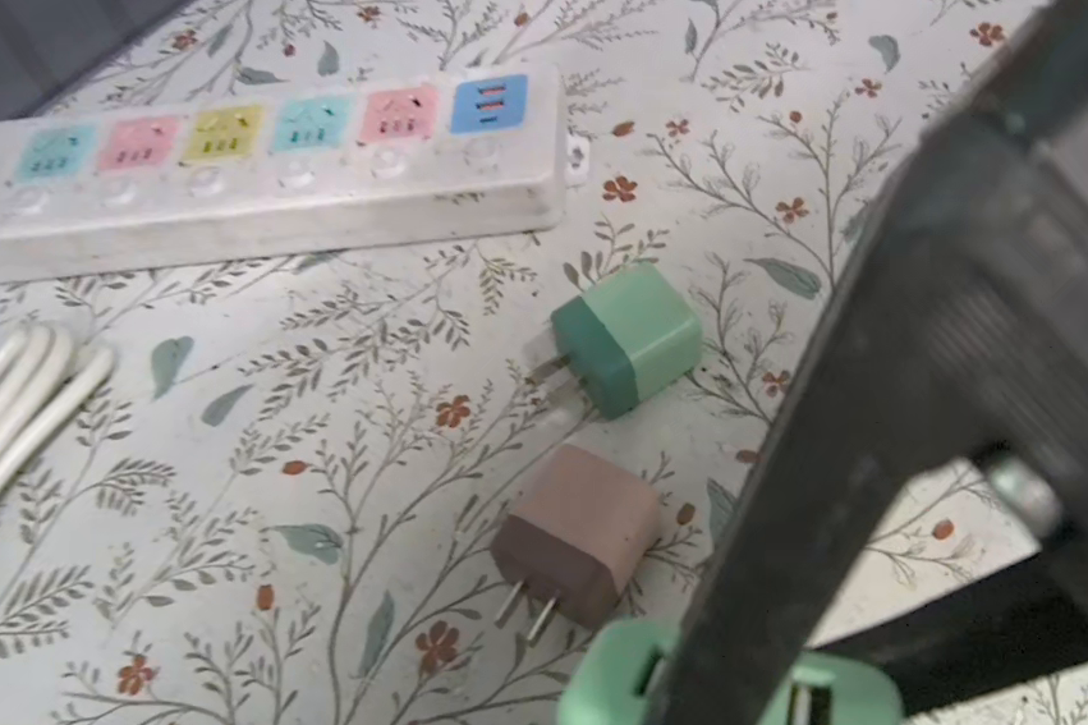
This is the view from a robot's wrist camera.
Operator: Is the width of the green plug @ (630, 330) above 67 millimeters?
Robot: No.
